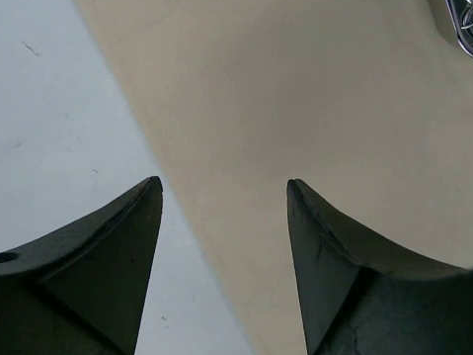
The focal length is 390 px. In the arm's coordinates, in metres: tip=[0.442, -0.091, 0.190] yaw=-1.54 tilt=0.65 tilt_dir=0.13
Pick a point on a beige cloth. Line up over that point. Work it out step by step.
Beige cloth: pixel (265, 32)
Spot straight below the gripper: (250, 112)
Offset right in the image: about 0.011 m
Offset up in the image: about 0.062 m
Image right, in the arm's axes = (cos(yaw), sin(yaw)) = (cos(-1.54), sin(-1.54)) = (0.031, -1.000)
Image up, in the arm's axes = (-sin(yaw), cos(yaw)) = (1.000, 0.031)
Move = offset right * image right + offset up * image up = 0.011 * (0.031, -1.000) + 0.062 * (1.000, 0.031) = (0.062, -0.009) m
New position = tip + move = (0.442, -0.091) + (0.062, -0.009) = (0.504, -0.100) m
Length of the move = sqrt(0.062^2 + (-0.009)^2) = 0.063 m
Lined up already (within 0.02 m)? 0.063 >= 0.02, so no
